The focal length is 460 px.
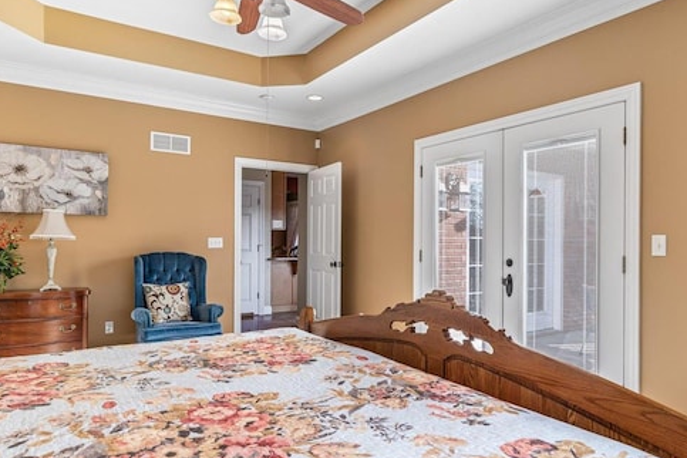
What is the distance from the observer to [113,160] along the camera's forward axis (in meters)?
4.35

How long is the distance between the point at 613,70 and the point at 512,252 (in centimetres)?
124

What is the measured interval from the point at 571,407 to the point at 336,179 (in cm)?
375

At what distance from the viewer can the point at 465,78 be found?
357 centimetres

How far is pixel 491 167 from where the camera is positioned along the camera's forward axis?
333 cm

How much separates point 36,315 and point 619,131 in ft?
13.9

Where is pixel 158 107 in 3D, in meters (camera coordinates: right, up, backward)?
(-1.79, 1.18, -4.58)

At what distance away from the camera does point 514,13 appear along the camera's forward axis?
2.84 m

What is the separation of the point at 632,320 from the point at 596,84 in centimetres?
137

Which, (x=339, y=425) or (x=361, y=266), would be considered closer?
(x=339, y=425)

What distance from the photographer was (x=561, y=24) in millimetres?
2845

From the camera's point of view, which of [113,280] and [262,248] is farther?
[262,248]

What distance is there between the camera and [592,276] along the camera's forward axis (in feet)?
8.70

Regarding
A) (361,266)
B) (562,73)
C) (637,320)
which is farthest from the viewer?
(361,266)

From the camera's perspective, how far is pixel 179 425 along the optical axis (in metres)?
1.11

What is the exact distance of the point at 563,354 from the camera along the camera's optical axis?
9.14 ft

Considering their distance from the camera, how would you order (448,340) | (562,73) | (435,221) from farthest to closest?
(435,221)
(562,73)
(448,340)

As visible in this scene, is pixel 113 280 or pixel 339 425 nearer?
pixel 339 425

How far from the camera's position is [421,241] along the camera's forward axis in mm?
3920

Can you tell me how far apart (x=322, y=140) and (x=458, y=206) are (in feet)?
7.73

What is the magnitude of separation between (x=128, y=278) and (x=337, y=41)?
287cm

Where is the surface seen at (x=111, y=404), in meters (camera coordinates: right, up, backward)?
(-0.64, -0.48, -1.26)

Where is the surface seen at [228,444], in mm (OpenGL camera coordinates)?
(-252, -473, -998)
